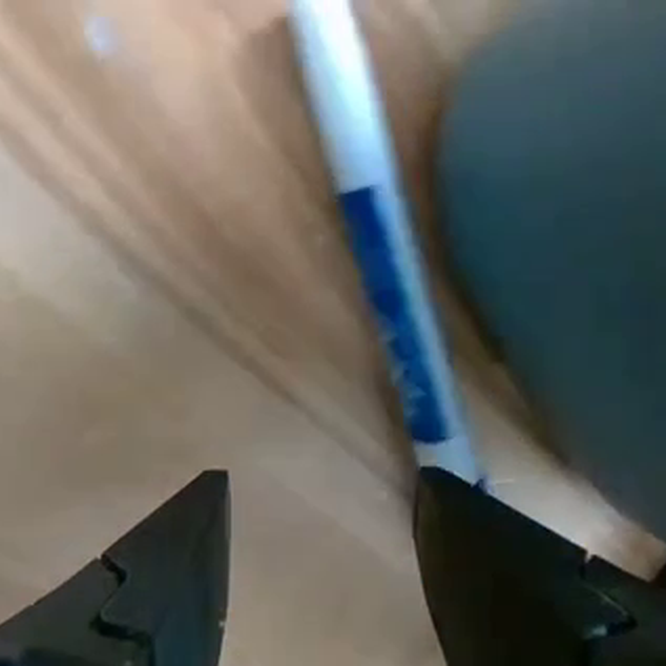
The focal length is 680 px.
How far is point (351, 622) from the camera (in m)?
0.154
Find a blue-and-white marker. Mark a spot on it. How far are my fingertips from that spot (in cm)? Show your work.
Where the fingertips would meet: at (332, 495), depth ≈ 10.9 cm
Blue-and-white marker: at (333, 59), depth ≈ 11.6 cm
Forward = object depth − fingertip depth = 11.6 − 10.9 = 0.7 cm
Right of the fingertips ≈ 0.1 cm
Down from the fingertips ≈ -7.3 cm
Straight-line distance = √(forward² + right² + down²) = √(0.7² + 0.1² + (-7.3)²) = 7.3 cm
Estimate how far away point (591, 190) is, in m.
0.091
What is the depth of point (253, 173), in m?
0.119
